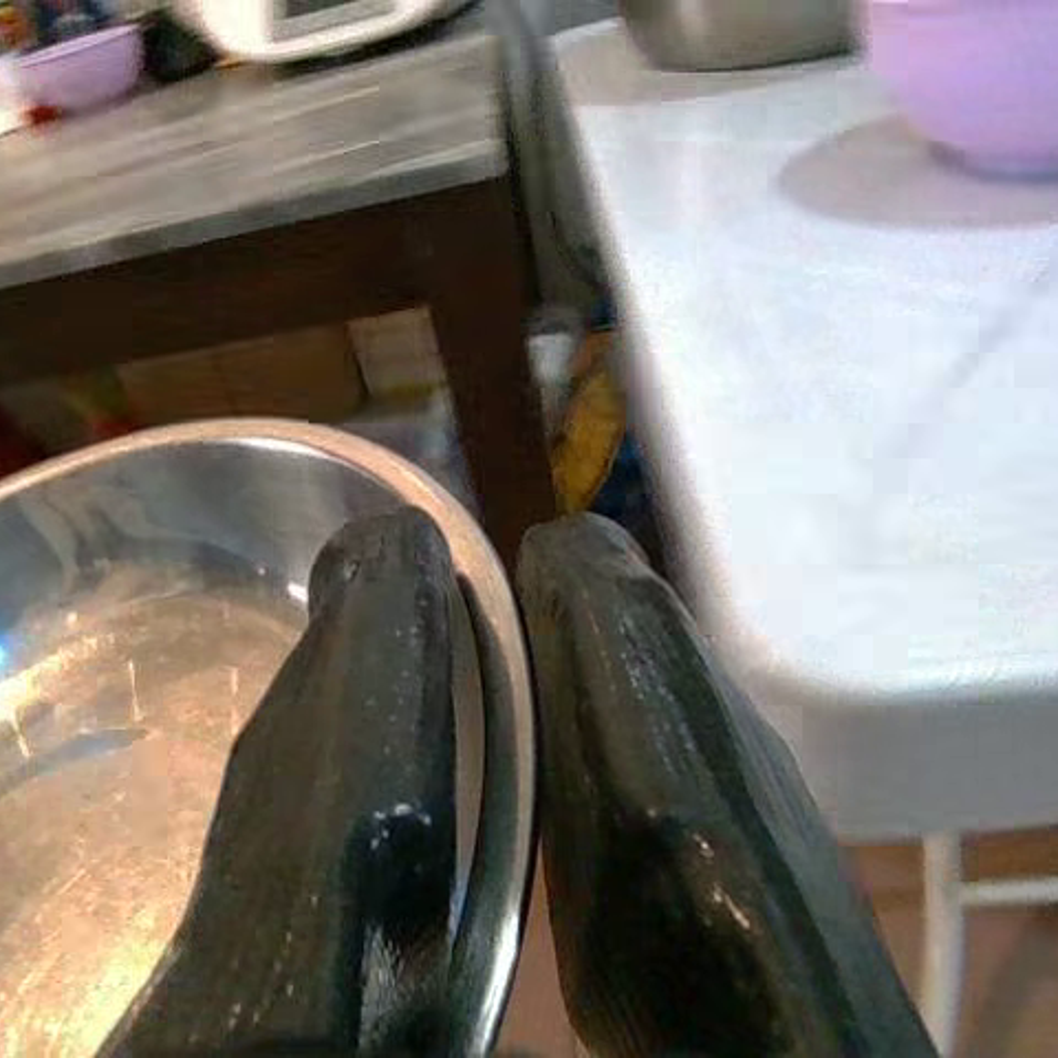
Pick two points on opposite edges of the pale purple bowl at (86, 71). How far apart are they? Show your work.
Real span: about 13.0 cm
Edge pixels: (26, 89), (142, 56)
Span in pixels = sqrt((142 - 26)^2 + (89 - 56)^2) = 121 px
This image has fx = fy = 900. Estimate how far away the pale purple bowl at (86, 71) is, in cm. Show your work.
Distance from the camera = focal length * real span / span in pixels = 900 * 13.0 / 121 = 96.7 cm
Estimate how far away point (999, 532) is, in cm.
17.4
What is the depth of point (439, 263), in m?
0.554
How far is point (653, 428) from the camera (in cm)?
25.0
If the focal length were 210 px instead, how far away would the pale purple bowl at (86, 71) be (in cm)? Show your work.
Distance from the camera = focal length * real span / span in pixels = 210 * 13.0 / 121 = 22.6 cm
